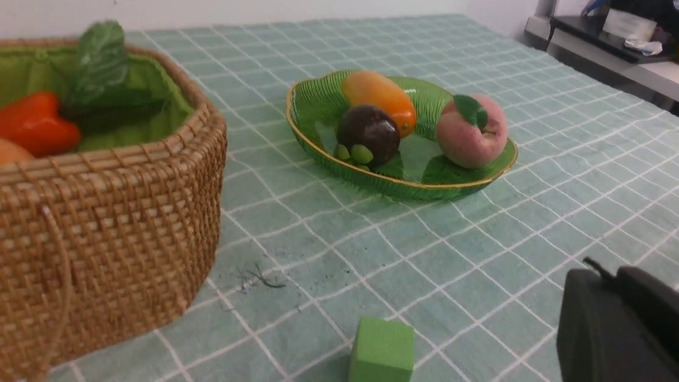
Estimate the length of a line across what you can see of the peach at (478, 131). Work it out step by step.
Physical size: about 7.4 cm
Opposite edges: (437, 131), (507, 131)
Apparent size = 507 - 437 = 70 px
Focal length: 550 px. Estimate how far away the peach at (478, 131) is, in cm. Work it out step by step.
Distance = focal length * physical size / apparent size = 550 * 7.4 / 70 = 58.1 cm
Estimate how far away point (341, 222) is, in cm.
49.9
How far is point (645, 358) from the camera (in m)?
0.09
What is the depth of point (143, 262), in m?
0.31
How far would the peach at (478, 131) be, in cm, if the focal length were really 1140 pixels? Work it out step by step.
Distance = focal length * physical size / apparent size = 1140 * 7.4 / 70 = 120.5 cm
